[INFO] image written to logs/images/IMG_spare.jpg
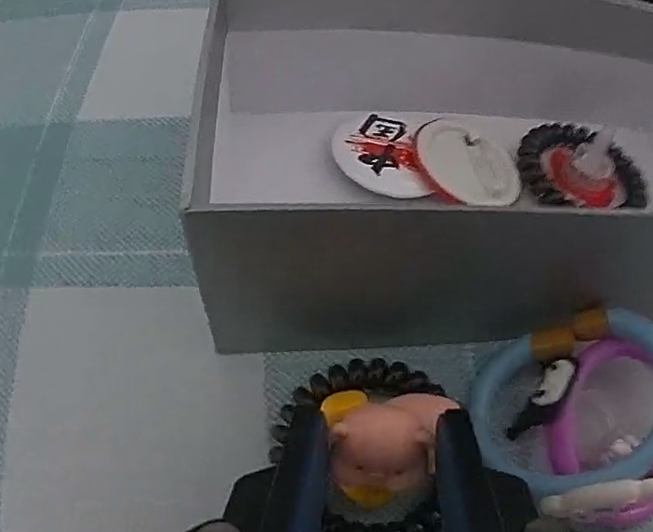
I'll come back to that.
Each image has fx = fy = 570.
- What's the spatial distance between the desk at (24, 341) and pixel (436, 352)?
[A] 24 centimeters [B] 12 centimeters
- [B] 12 centimeters
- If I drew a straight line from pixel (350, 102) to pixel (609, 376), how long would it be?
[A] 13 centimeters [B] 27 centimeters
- [A] 13 centimeters
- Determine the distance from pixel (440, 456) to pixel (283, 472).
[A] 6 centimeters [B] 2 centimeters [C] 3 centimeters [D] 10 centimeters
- [C] 3 centimeters
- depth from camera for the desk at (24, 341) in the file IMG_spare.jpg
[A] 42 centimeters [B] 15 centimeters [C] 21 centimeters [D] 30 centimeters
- [B] 15 centimeters
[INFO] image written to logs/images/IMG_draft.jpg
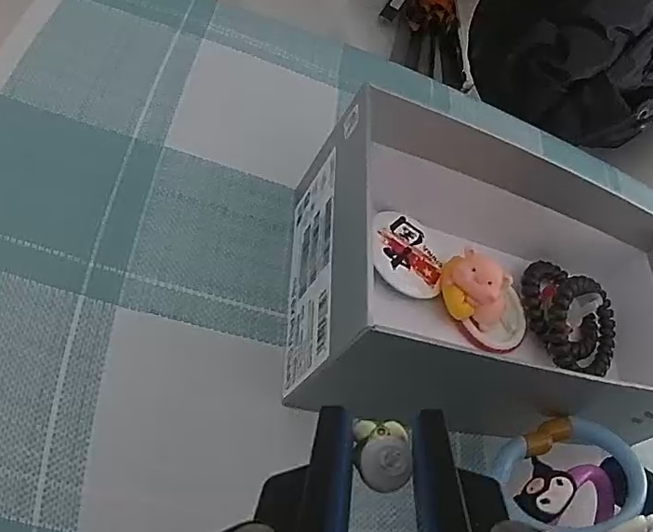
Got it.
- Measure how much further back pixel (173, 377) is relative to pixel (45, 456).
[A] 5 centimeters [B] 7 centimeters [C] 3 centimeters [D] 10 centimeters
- [C] 3 centimeters
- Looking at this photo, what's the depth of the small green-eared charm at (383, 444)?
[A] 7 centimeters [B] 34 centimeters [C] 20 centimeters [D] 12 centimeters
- [D] 12 centimeters
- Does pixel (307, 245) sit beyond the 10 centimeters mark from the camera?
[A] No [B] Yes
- [B] Yes
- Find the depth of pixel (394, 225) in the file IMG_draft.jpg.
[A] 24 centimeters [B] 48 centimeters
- [A] 24 centimeters
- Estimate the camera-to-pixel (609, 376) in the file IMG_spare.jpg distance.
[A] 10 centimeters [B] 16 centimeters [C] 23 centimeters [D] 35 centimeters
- [B] 16 centimeters
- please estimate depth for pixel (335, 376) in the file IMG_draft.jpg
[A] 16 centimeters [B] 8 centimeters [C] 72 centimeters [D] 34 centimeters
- [A] 16 centimeters
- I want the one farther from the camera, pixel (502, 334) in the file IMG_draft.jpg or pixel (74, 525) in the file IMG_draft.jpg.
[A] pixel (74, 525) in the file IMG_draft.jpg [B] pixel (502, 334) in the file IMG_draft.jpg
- [B] pixel (502, 334) in the file IMG_draft.jpg
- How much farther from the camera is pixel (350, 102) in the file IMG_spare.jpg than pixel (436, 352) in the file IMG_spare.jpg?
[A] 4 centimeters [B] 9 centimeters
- [A] 4 centimeters
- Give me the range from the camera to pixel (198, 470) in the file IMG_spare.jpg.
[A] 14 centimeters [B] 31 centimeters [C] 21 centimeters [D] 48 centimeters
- [A] 14 centimeters
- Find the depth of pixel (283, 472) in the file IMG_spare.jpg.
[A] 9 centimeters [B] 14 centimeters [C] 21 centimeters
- [A] 9 centimeters
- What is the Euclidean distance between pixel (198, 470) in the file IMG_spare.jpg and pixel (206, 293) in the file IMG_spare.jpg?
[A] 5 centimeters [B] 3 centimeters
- [A] 5 centimeters
